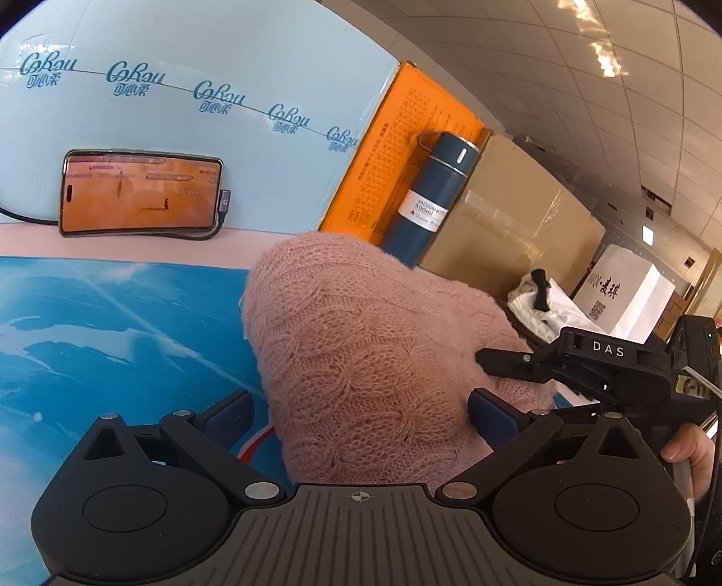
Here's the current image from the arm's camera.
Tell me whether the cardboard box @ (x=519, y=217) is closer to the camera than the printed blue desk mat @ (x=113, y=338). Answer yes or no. No
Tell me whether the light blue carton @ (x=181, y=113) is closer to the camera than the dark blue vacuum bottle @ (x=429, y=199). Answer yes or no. Yes
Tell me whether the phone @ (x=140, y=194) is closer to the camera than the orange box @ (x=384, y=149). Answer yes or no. Yes
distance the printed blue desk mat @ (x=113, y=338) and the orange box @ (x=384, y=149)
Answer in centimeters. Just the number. 41.7
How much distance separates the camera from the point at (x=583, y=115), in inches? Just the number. 112.4
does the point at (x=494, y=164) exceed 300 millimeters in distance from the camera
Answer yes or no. Yes
